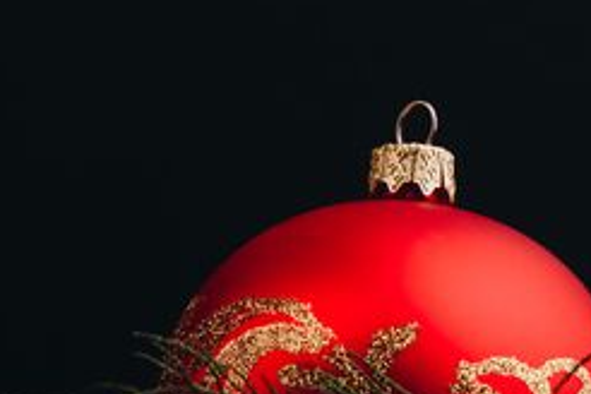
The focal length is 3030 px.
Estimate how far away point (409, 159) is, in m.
0.525
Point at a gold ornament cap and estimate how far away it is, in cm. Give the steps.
Location: (412, 164)
Edge pixels: (407, 198), (424, 102)
Apparent size = √((424 − 407)² + (198 − 102)²) = 97 px
Physical size ≈ 1.7 cm
Distance from the camera = focal length × physical size ÷ apparent size = 3030 × 1.7 ÷ 97 = 53.1 cm
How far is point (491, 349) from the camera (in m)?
0.476
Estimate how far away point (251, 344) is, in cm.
47.7
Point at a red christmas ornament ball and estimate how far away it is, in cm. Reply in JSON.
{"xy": [409, 335], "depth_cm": 47.4}
